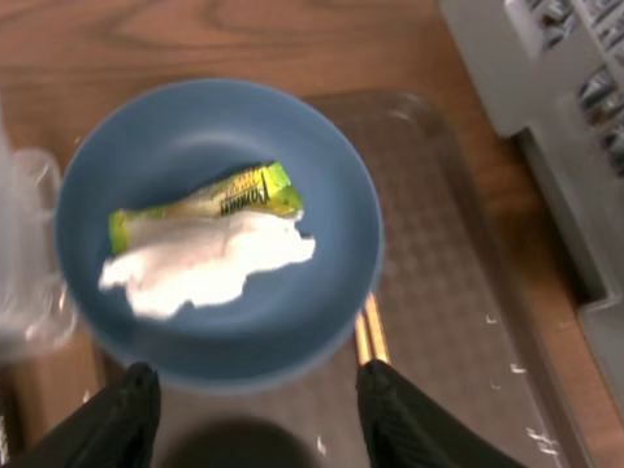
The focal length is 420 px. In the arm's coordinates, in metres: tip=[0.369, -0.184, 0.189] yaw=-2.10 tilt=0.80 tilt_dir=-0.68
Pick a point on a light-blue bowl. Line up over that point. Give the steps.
Light-blue bowl: pixel (206, 128)
Where the gripper would land: (210, 382)
Offset right in the picture ~ -0.009 m
Offset up in the picture ~ 0.174 m
Picture right, in the arm's axes = (cos(yaw), sin(yaw)) = (cos(-2.10), sin(-2.10)) = (-0.505, -0.863)
Picture up, in the arm's axes = (-sin(yaw), cos(yaw)) = (0.863, -0.505)
Move = offset right * picture right + offset up * picture up = -0.009 * (-0.505, -0.863) + 0.174 * (0.863, -0.505) = (0.155, -0.080) m
New position = tip + move = (0.369, -0.184) + (0.155, -0.080) = (0.524, -0.264) m
Length of the move = sqrt(0.155**2 + (-0.080)**2) = 0.174 m
Lined up already (within 0.02 m)? 0.174 >= 0.02, so no
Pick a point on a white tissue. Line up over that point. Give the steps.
White tissue: pixel (191, 258)
Where the gripper would land: (210, 382)
Offset right in the picture ~ -0.014 m
Offset up in the picture ~ 0.072 m
Picture right, in the arm's axes = (cos(yaw), sin(yaw)) = (cos(-2.10), sin(-2.10)) = (-0.505, -0.863)
Picture up, in the arm's axes = (-sin(yaw), cos(yaw)) = (0.863, -0.505)
Move = offset right * picture right + offset up * picture up = -0.014 * (-0.505, -0.863) + 0.072 * (0.863, -0.505) = (0.069, -0.024) m
New position = tip + move = (0.369, -0.184) + (0.069, -0.024) = (0.438, -0.208) m
Length of the move = sqrt(0.069**2 + (-0.024)**2) = 0.073 m
Lined up already (within 0.02 m)? 0.073 >= 0.02, so no
